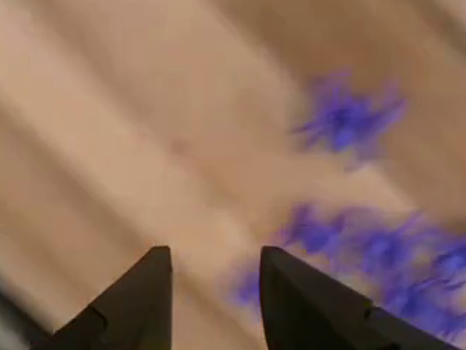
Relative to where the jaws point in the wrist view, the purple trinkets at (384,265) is 1.1in down.
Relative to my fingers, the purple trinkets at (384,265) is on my right.
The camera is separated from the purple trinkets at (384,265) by 6.4in.
